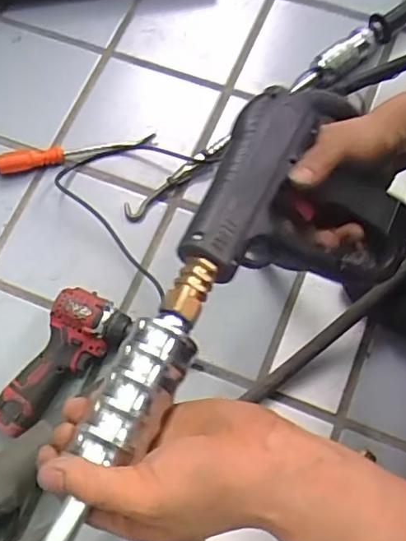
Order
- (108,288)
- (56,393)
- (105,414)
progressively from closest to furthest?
(105,414) < (56,393) < (108,288)

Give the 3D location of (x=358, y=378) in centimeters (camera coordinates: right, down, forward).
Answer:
(20.3, 14.1, 73.3)

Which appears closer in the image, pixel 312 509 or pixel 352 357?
pixel 312 509

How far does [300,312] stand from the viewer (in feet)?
2.49

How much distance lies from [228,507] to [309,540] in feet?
0.16

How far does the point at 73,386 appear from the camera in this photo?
0.74 meters

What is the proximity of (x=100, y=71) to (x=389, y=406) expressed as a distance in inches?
26.89

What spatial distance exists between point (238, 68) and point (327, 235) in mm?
603

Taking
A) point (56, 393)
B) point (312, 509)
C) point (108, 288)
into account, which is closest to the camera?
point (312, 509)

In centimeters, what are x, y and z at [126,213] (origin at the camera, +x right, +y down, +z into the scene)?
(-11.3, -8.4, 84.1)

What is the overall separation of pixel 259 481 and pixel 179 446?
0.04 metres

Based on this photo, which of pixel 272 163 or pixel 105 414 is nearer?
pixel 105 414

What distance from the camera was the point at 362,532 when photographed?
0.28 m

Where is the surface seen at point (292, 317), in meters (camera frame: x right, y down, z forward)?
(0.122, 0.064, 0.765)

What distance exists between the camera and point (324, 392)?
737mm

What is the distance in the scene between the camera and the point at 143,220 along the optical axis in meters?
0.83

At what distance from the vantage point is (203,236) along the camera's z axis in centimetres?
38.6

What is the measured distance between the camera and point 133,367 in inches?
13.43

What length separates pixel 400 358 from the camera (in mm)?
730

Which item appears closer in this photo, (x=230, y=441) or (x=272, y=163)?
(x=230, y=441)

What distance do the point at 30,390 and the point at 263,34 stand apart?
636mm

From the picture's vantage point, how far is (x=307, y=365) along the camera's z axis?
734mm

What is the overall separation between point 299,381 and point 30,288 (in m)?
0.40
